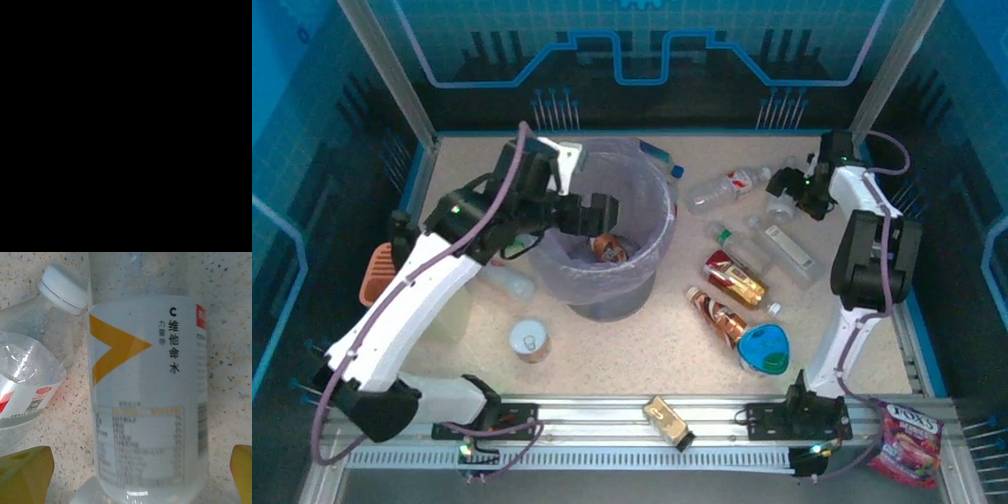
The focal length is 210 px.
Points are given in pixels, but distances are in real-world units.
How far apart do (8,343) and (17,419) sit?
2.40 inches

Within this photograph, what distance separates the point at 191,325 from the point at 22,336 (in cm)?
10.6

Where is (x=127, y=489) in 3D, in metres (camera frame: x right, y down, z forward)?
(0.001, 0.052, 0.095)

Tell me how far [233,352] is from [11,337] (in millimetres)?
144

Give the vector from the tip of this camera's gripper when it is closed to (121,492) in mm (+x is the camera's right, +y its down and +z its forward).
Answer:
(-9, 19, 4)

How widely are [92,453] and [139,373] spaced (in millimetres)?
126

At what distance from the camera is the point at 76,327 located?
0.165 meters

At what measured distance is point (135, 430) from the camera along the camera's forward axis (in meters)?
0.091

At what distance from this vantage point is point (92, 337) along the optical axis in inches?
4.01

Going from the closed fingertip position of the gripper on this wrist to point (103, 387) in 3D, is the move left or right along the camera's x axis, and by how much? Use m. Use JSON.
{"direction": "left", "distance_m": 0.018}

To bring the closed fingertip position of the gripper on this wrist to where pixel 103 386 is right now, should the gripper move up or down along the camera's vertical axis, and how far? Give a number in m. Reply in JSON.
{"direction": "up", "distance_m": 0.031}

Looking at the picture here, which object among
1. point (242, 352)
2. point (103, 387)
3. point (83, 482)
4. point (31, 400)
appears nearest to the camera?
point (103, 387)

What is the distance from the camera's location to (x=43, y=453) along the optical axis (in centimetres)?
8.7

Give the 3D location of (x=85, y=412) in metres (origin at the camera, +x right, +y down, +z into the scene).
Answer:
(-0.035, 0.031, 0.185)

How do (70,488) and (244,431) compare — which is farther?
(70,488)

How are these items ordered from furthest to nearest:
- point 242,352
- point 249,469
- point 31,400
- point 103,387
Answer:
1. point 31,400
2. point 242,352
3. point 103,387
4. point 249,469

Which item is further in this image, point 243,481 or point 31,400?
point 31,400

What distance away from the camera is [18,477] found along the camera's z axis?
0.071 m

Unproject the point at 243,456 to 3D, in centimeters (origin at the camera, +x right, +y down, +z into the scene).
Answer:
(4.8, 3.2, 8.0)

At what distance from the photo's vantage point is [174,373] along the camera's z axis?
0.089 meters

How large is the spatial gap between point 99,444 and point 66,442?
0.107 m

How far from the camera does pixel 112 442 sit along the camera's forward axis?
0.097m

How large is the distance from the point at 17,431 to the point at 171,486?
0.143 m

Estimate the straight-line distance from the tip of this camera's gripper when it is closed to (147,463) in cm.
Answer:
0.4

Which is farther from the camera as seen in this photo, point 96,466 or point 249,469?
point 96,466

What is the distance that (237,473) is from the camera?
0.281ft

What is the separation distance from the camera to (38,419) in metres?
0.210
